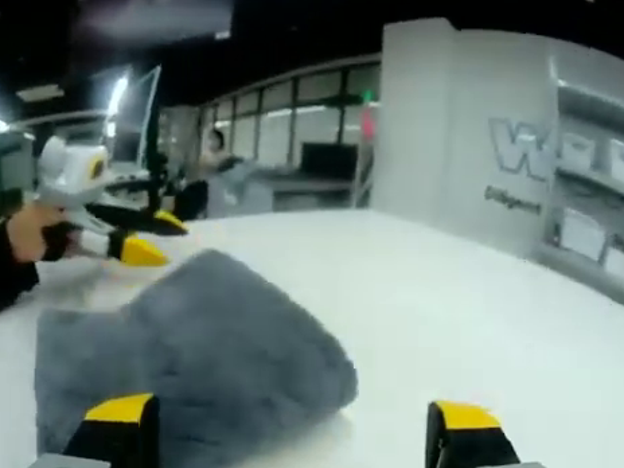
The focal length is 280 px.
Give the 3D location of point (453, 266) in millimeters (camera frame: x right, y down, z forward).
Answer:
(306, 62, 558)

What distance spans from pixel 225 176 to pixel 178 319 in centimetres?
263.0

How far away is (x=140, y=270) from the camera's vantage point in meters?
0.38

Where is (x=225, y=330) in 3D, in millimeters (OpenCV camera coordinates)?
(-55, 61, 169)

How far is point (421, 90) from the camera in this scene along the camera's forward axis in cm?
244.2

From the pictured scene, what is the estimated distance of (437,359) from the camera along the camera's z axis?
250 mm

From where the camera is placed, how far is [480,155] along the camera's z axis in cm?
214.8

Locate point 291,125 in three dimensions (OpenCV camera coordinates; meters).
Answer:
(-0.311, -1.806, 4.494)

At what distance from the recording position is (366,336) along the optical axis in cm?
28.2

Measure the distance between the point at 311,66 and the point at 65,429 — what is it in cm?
452.4

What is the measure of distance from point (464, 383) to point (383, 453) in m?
0.12

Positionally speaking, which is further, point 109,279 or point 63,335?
point 109,279

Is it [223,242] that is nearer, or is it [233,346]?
[233,346]

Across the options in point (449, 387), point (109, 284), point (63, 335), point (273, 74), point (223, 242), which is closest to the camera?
point (63, 335)

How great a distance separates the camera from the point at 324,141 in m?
4.09

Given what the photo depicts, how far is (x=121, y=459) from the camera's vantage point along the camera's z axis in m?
0.05

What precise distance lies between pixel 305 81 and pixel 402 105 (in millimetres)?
2169

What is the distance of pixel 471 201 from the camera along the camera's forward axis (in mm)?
2276

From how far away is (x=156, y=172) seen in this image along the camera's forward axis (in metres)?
0.69

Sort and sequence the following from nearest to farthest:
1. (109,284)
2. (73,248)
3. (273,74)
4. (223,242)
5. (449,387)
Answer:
1. (449,387)
2. (73,248)
3. (109,284)
4. (223,242)
5. (273,74)

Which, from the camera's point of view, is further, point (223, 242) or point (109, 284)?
point (223, 242)

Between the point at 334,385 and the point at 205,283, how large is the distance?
12.5 centimetres

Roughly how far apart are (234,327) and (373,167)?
294.0cm
